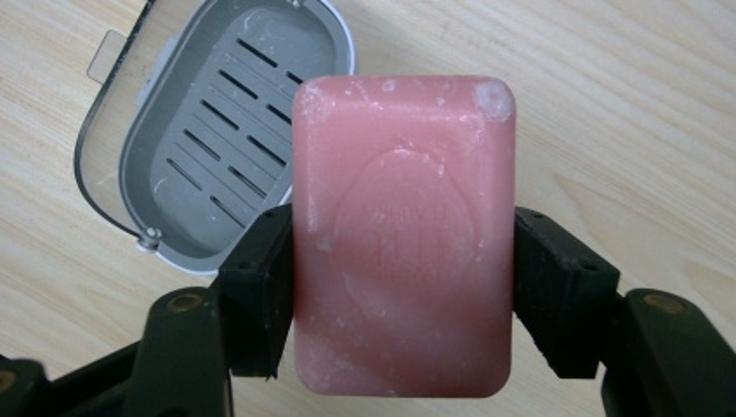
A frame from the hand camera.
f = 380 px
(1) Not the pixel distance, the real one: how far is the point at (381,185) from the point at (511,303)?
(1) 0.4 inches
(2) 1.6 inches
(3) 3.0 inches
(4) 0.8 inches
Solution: 2
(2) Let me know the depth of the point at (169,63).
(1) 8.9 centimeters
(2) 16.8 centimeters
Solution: 2
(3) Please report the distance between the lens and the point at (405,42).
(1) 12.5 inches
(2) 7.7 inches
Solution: 2
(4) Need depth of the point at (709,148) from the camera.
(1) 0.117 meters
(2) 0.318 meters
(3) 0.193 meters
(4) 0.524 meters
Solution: 3
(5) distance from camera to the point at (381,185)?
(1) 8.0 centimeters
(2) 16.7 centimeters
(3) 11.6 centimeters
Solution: 1
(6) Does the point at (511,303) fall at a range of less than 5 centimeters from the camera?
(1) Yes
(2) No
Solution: 2
